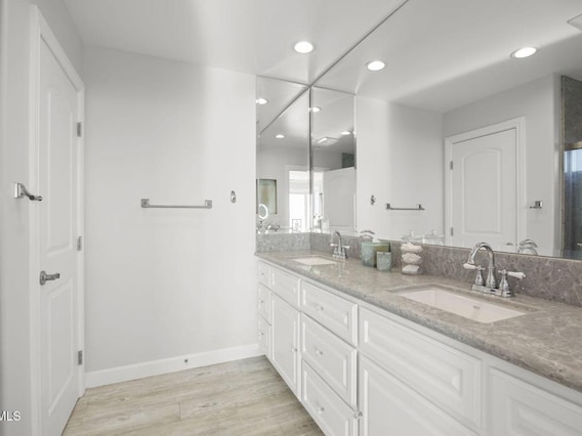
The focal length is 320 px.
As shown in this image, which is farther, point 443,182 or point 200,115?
point 200,115

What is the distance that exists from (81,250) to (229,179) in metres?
1.12

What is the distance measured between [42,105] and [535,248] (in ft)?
7.25

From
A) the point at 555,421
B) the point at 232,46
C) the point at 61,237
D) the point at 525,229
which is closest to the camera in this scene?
the point at 555,421

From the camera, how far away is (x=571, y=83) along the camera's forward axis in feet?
3.28

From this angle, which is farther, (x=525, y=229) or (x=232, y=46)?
(x=232, y=46)

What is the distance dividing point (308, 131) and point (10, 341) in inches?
95.9

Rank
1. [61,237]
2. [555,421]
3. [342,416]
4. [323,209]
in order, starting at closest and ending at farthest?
[555,421]
[342,416]
[61,237]
[323,209]

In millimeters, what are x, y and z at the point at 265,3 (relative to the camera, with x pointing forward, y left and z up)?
(1801, 139, 1214)

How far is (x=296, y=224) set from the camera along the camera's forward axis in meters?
2.92

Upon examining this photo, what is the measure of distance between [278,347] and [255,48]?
2.10 metres

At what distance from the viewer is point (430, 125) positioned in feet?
5.21

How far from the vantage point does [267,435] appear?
5.61ft

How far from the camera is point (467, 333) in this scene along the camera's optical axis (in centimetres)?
81

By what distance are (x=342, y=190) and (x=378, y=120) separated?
653mm

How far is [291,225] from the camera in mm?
2895

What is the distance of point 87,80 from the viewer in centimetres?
224

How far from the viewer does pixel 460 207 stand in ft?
4.72

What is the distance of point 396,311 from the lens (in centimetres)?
106

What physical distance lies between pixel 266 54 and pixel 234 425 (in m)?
2.46

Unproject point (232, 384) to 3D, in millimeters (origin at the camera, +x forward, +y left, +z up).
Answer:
(2253, 411, -1171)

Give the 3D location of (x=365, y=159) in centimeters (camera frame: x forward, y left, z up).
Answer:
(226, -54, 43)

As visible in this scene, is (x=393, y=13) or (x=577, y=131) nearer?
(x=577, y=131)
